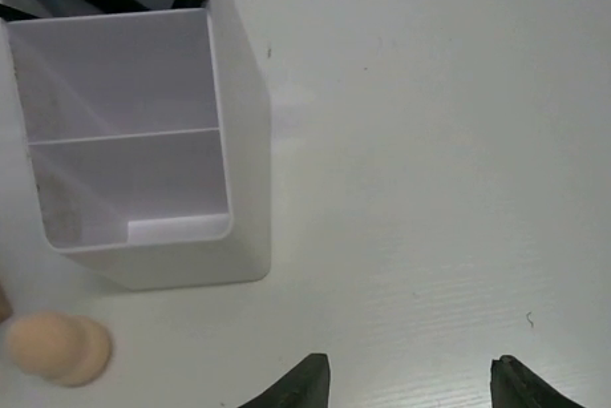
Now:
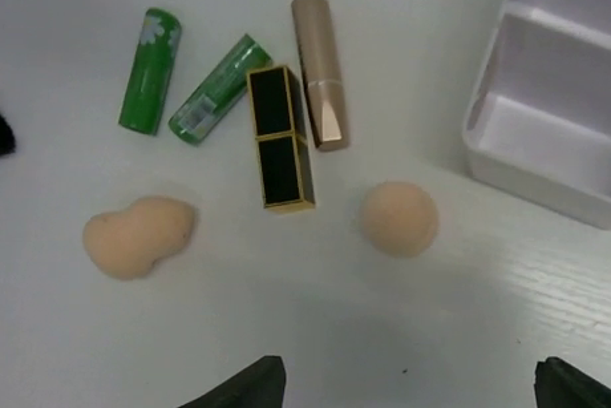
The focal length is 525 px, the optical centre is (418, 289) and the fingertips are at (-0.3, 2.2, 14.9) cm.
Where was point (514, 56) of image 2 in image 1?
[91, 180]
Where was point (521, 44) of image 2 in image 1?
[80, 167]
